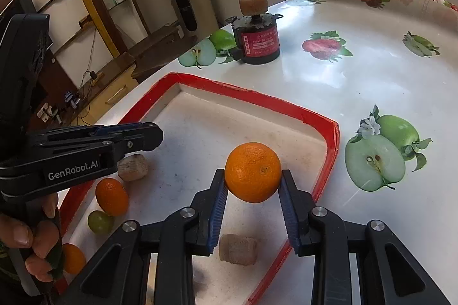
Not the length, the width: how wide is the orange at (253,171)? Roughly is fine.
Approximately 3 cm

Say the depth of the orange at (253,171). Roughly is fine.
Approximately 10 cm

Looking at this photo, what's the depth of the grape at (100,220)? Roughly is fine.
Approximately 13 cm

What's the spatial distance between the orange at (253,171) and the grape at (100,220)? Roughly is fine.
Approximately 16 cm

